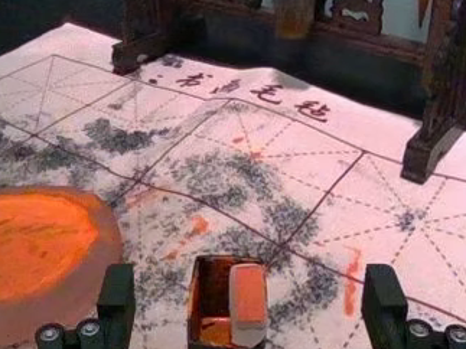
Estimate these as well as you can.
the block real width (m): 0.012
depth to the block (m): 0.180
